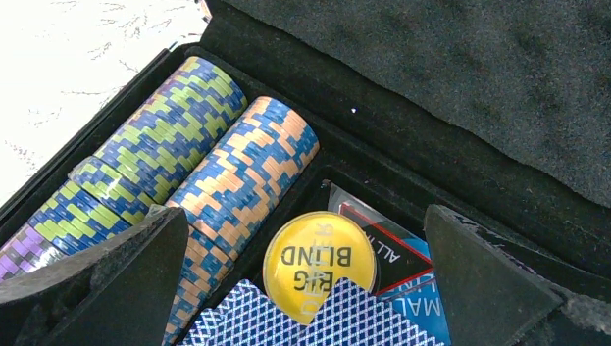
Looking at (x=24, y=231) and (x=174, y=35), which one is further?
(x=174, y=35)

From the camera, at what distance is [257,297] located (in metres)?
0.18

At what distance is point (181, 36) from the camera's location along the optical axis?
10.61 inches

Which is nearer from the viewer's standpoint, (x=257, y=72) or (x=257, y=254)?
(x=257, y=254)

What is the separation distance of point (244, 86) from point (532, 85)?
0.417 feet

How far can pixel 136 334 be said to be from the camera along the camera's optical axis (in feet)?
0.35

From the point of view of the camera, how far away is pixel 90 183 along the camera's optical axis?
0.18 meters

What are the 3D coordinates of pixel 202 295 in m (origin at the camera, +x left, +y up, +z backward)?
(0.042, -0.049, -0.172)

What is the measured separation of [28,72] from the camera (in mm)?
260

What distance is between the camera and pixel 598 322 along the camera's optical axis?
61 millimetres

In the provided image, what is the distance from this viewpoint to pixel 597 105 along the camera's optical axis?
0.531ft

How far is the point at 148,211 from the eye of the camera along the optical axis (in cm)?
18.1

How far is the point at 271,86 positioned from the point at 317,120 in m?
0.03

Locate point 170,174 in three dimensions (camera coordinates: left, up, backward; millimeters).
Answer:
(60, -1, -190)

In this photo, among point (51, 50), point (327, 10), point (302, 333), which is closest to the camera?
point (302, 333)

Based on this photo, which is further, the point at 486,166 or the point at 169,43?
the point at 169,43

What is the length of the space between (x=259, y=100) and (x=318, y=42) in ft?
0.14

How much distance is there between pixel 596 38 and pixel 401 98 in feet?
0.26

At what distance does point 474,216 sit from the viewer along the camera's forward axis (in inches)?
7.15

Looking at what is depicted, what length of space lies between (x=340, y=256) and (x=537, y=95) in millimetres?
105

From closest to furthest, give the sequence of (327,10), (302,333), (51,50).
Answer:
(302,333) < (327,10) < (51,50)

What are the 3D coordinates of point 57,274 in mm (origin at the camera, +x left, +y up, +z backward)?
(51, -21, -87)

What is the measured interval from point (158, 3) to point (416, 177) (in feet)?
0.69
